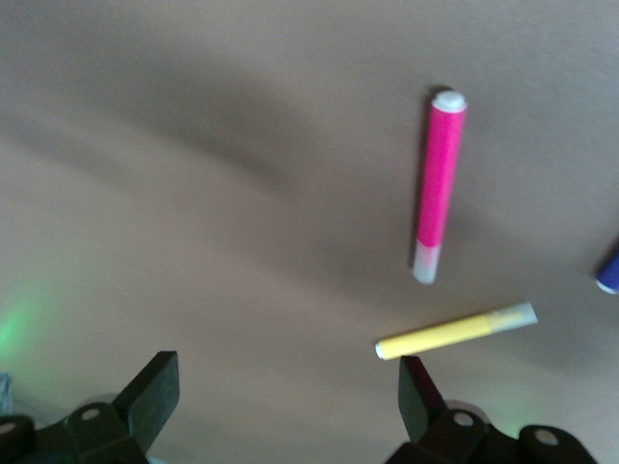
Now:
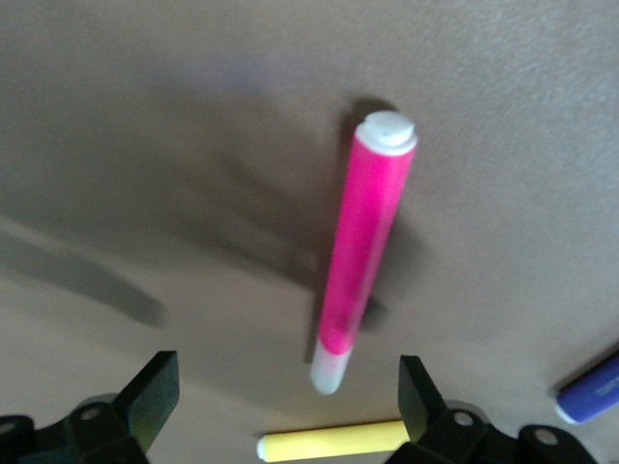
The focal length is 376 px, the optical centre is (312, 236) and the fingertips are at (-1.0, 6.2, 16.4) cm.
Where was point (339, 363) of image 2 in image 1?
[434, 255]
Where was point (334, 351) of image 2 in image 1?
[430, 244]
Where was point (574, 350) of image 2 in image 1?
[598, 234]
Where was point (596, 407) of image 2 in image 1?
out of view
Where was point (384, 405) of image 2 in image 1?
[470, 300]
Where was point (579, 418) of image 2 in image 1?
[617, 286]
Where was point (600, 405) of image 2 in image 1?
out of view
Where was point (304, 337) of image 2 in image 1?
[407, 243]
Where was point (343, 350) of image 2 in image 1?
[436, 243]
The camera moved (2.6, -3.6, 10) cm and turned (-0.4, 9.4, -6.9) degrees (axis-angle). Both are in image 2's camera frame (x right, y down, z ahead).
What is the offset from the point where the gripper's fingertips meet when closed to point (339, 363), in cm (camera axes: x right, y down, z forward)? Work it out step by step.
Same point in image 1: (434, 255)
Lens distortion: small
Corrected for the turn = (434, 255) rotated by (0.4, -9.4, 6.9) degrees = (366, 262)
Disparity in y = 262 - 363 = -101 px
Pixels from centre = 262 - 236 = 26 px
Depth = (focal length * move down - pixels from centre * move ahead) / disparity = (376 * (-3.6) - 26 * 10) / (-101) = (-1353.6 - 260) / (-101) = -1613.6 / (-101) = 16.0 cm
Right of the camera = (x - centre x) * depth / focal length = (339 - 312) * 16.0 / 376 = 1.1 cm
Down from the camera = (y - centre y) * depth / focal length = (363 - 236) * 16.0 / 376 = 5.4 cm
From the fingertips = (right, down, depth) - fingertips = (1.1, 5.4, 16.0) - (-1.0, 6.2, 16.4) = (2.1, -0.8, -0.4) cm
Is that point where the fingertips would close? maybe
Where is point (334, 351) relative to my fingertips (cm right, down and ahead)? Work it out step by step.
Same point in image 1: (430, 244)
Lens distortion: small
Corrected for the turn = (430, 244) rotated by (0.4, -9.4, 6.9) degrees = (364, 251)
Disparity in y = 251 - 351 = -100 px
Pixels from centre = 251 - 236 = 15 px
Depth = (focal length * move down - pixels from centre * move ahead) / disparity = (376 * (-3.6) - 15 * 10) / (-100) = (-1353.6 - 150) / (-100) = -1503.6 / (-100) = 15.0 cm
Right of the camera = (x - centre x) * depth / focal length = (334 - 312) * 15.0 / 376 = 0.9 cm
Down from the camera = (y - centre y) * depth / focal length = (351 - 236) * 15.0 / 376 = 4.6 cm
From the fingertips = (right, down, depth) - fingertips = (0.9, 4.6, 15.0) - (-1.0, 6.2, 16.4) = (1.9, -1.6, -1.4) cm
Is that point where the fingertips would close? maybe
